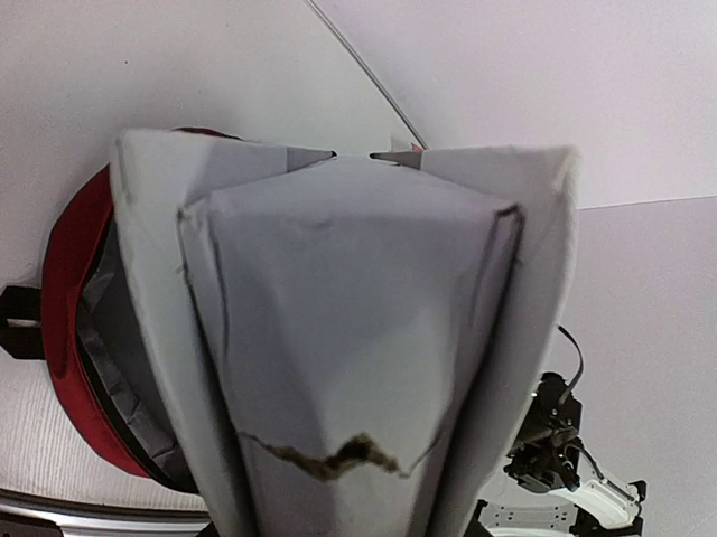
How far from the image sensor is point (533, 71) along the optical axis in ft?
1.96

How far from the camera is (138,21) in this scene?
0.29 metres

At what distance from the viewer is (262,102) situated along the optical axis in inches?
17.08

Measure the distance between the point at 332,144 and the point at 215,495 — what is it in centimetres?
52.6

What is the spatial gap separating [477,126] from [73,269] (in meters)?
0.79

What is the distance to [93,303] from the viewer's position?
215mm

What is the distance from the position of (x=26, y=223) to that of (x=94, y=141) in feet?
0.31

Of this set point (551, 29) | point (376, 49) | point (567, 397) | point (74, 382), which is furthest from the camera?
point (376, 49)

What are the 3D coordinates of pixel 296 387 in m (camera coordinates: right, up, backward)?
(-0.008, -0.019, -0.055)

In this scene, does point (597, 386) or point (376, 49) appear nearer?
point (376, 49)

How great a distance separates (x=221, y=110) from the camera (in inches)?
15.11

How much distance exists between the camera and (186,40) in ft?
1.13

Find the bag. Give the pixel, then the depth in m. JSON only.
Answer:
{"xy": [67, 280], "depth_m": 0.201}

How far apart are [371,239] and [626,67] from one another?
0.77 metres

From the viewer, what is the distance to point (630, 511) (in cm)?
35.4

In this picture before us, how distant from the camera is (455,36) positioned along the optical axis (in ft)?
1.88

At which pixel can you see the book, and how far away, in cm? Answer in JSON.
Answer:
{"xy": [347, 336], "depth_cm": 5.4}

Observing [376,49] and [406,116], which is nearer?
[376,49]

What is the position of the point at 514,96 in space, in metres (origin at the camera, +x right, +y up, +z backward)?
(0.332, 0.330, -0.667)
